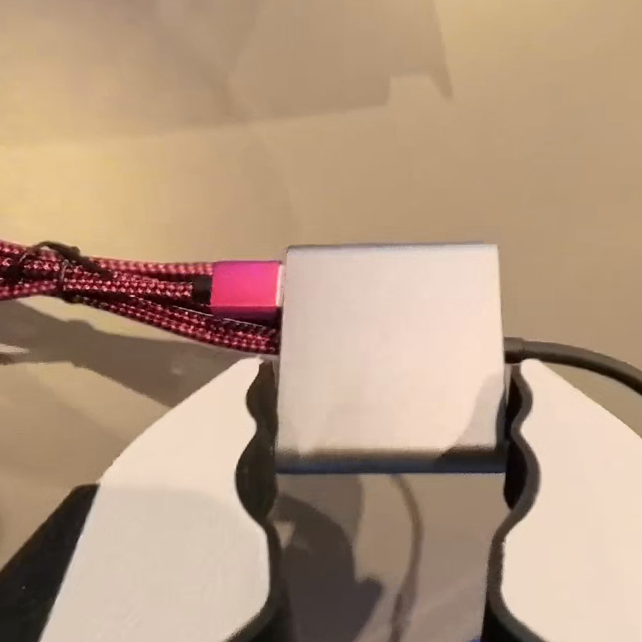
the surface at (56, 306) depth from viewpoint:
0.223 m.
sensor-to-surface at (427, 501) distance:
0.268 m.
farther object (the surface at (489, 167) | the surface at (161, 183)):
The surface at (489, 167).
